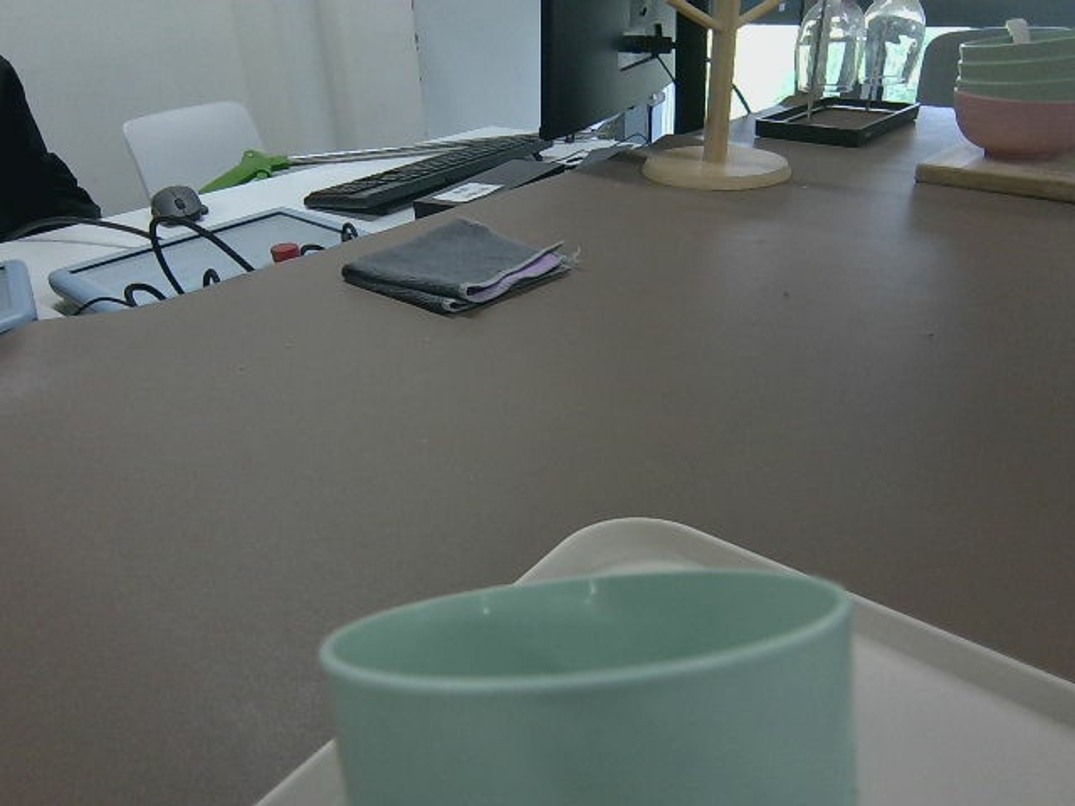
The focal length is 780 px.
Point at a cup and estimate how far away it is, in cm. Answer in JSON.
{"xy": [684, 687], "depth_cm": 14.9}
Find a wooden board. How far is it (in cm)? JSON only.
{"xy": [961, 167], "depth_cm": 71.8}
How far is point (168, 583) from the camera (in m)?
0.290
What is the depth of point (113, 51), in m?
1.907
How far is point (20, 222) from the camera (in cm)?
128.5
